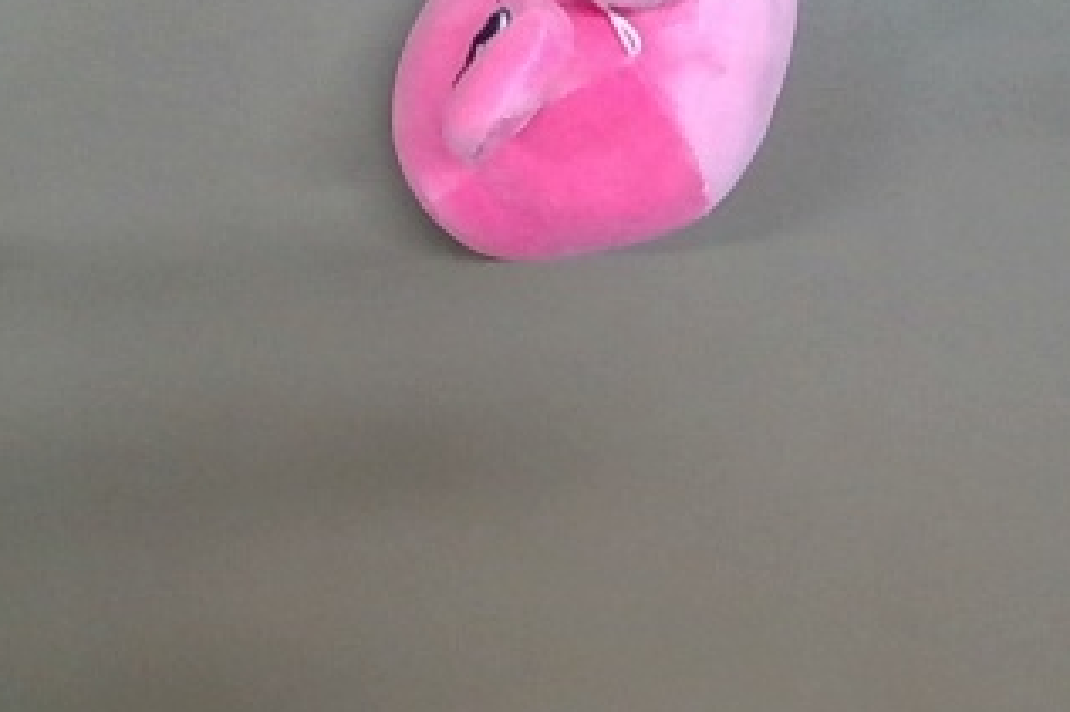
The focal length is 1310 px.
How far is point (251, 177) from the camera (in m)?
0.645
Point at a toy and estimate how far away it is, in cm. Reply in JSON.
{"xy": [595, 62], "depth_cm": 48.3}
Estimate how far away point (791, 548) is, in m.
0.687
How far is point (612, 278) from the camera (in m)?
0.657
